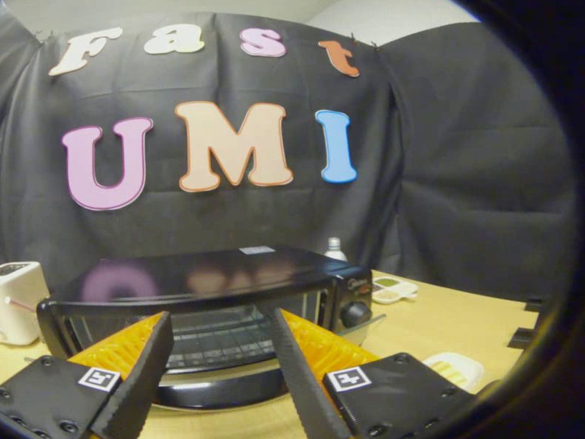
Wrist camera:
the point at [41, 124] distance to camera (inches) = 15.0
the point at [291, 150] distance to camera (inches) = 29.6
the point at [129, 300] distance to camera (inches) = 5.3
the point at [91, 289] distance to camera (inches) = 5.6
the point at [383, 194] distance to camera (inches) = 38.0
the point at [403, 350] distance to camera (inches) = 12.4
